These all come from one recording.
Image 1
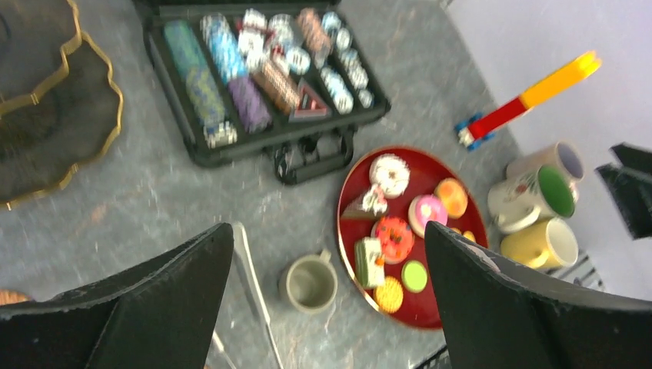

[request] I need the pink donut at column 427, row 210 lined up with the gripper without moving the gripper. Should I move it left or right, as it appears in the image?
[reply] left
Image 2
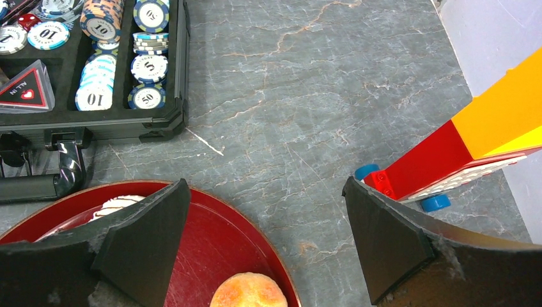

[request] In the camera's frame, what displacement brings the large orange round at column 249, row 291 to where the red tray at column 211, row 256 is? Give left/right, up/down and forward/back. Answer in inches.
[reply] 1.6 inches left / 0.6 inches up / 1.6 inches forward
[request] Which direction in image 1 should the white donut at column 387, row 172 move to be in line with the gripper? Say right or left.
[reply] left
